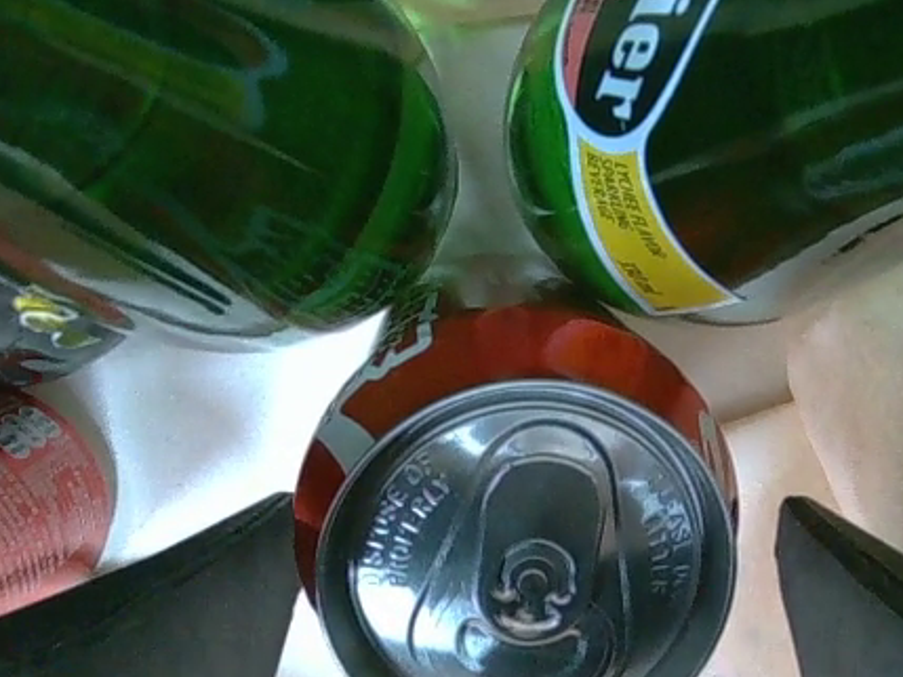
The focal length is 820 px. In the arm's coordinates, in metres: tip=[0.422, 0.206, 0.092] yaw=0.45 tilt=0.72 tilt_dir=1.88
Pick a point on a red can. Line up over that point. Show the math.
Red can: at (518, 488)
Spot straight below the gripper: (539, 518)
Offset right in the picture ≈ -0.006 m
Offset up in the picture ≈ 0.016 m
Picture right, in the arm's axes = (cos(yaw), sin(yaw)) = (cos(0.45), sin(0.45)) = (0.900, 0.435)
Picture up, in the arm's axes = (-sin(yaw), cos(yaw)) = (-0.435, 0.900)
Move = offset right × picture right + offset up × picture up = -0.006 × (0.900, 0.435) + 0.016 × (-0.435, 0.900) = (-0.012, 0.012) m
New position = tip + move = (0.422, 0.206) + (-0.012, 0.012) = (0.410, 0.218) m
Length of the move = √((-0.012)² + 0.012²) = 0.017 m
Lined up before moving (within 0.02 m)? 0.017 < 0.02, so yes
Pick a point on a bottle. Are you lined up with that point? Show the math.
Bottle: at (723, 112)
Spot straight below the gripper: (539, 518)
Offset right in the picture ≈ 0.014 m
Offset up in the picture ≈ 0.059 m
Picture right, in the arm's axes = (cos(yaw), sin(yaw)) = (cos(0.45), sin(0.45)) = (0.900, 0.435)
Picture up, in the arm's axes = (-sin(yaw), cos(yaw)) = (-0.435, 0.900)
Move = offset right × picture right + offset up × picture up = 0.014 × (0.900, 0.435) + 0.059 × (-0.435, 0.900) = (-0.013, 0.059) m
New position = tip + move = (0.422, 0.206) + (-0.013, 0.059) = (0.409, 0.265) m
Length of the move = √((-0.013)² + 0.059²) = 0.060 m
Lined up (within 0.02 m)? 0.060 ≥ 0.02, so no
